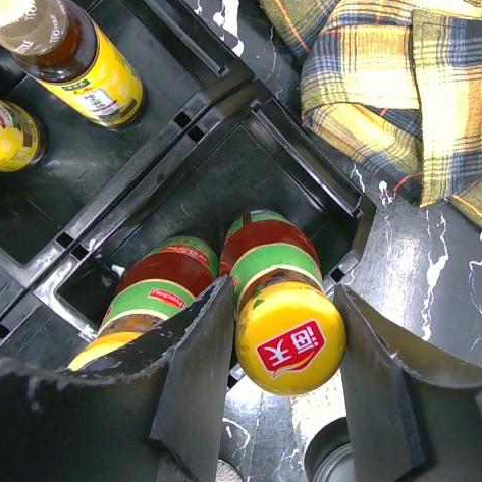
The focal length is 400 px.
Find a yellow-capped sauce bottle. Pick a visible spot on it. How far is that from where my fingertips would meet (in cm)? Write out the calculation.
Where the fingertips would meet: at (280, 293), depth ≈ 14.9 cm
Yellow-capped sauce bottle: at (55, 43), depth ≈ 14.9 cm
Ahead = object depth − fingertip depth = 14.9 − 14.9 = 0.0 cm
Right of the fingertips ≈ -8.5 cm
Down from the fingertips ≈ -9.4 cm
Distance = √(ahead² + right² + down²) = √(0.0² + (-8.5)² + (-9.4)²) = 12.7 cm
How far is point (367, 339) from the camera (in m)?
0.092
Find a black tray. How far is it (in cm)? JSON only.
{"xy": [42, 207], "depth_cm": 28.1}
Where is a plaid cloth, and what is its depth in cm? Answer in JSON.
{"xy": [468, 95], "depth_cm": 26.4}
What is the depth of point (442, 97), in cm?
26.0
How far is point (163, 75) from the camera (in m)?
0.278
